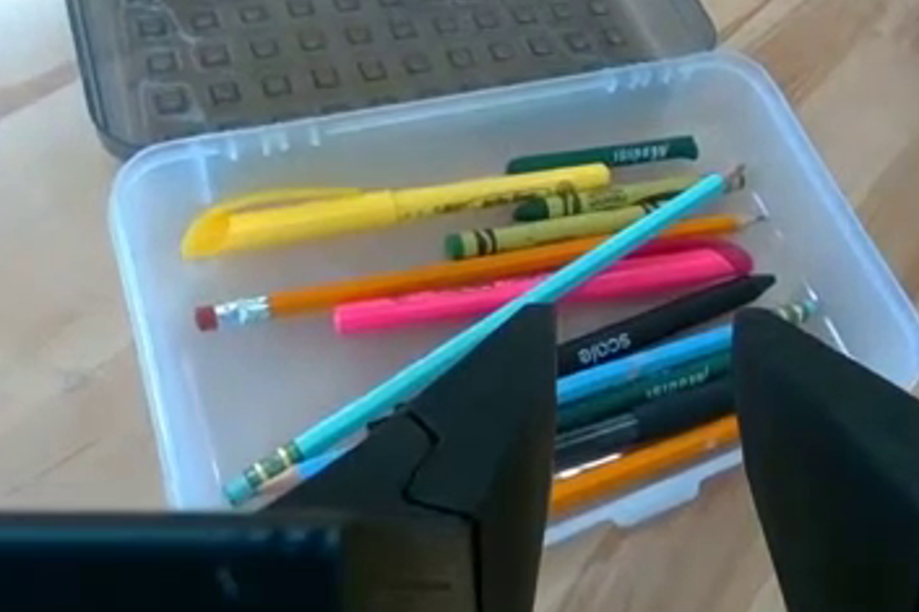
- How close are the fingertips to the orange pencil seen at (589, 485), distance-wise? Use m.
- Approximately 0.152 m.
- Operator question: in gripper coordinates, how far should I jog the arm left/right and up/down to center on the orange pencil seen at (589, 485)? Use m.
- 0.008 m to the left / 0.107 m down.
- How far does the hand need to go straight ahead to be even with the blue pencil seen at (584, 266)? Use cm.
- Approximately 15.5 cm.
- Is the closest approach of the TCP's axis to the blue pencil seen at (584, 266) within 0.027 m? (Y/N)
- N.
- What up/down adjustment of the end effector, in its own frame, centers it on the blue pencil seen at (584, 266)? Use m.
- 0.057 m down.
